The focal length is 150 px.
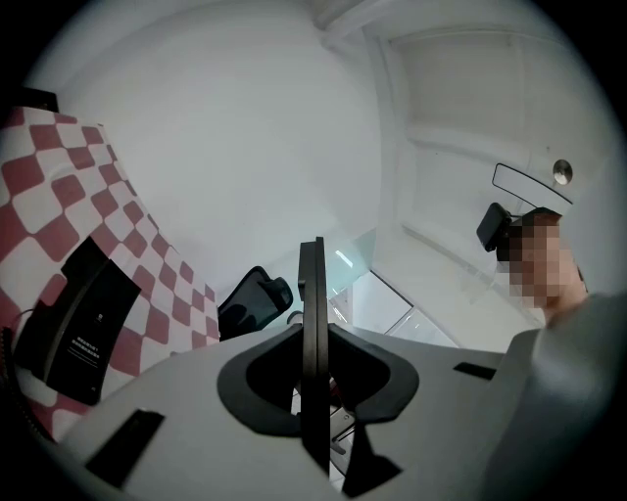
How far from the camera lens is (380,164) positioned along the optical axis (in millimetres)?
1438

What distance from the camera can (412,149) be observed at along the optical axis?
55.75 inches

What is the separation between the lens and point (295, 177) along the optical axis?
1.097 m

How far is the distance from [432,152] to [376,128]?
0.806 meters

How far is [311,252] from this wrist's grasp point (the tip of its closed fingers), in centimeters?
5.6

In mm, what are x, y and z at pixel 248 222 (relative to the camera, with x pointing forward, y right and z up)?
(1102, -514, 238)

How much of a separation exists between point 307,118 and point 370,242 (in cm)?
164.8

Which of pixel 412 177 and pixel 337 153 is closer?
pixel 337 153

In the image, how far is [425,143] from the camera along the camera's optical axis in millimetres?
1287

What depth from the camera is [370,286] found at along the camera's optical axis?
218.6 cm

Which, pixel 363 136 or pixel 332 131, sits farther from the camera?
pixel 363 136

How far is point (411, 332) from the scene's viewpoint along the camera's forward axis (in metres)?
1.569

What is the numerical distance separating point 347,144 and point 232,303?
160.9 cm

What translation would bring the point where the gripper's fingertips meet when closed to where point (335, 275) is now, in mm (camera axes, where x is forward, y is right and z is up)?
(1870, 292, -259)

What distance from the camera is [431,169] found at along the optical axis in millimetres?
1404

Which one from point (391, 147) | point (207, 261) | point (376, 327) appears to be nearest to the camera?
point (207, 261)

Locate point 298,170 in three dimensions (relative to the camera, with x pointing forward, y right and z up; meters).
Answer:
(1.078, -0.119, 0.649)

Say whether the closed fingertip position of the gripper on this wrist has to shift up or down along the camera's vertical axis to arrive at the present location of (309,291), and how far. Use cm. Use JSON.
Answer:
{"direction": "up", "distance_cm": 2.5}

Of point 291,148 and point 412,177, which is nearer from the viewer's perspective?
point 291,148

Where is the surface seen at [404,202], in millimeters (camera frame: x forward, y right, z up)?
(1825, 1270, 710)

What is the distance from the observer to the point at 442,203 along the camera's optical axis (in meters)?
1.494

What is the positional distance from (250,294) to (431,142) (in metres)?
2.492

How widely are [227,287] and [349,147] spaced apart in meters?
1.742

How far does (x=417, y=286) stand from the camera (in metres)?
1.937

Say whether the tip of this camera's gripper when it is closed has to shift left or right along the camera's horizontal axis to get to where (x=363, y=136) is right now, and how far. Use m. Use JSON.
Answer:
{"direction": "right", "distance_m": 0.476}

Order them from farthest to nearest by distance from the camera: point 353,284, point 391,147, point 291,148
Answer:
point 353,284, point 391,147, point 291,148

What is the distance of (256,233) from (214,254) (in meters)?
0.395
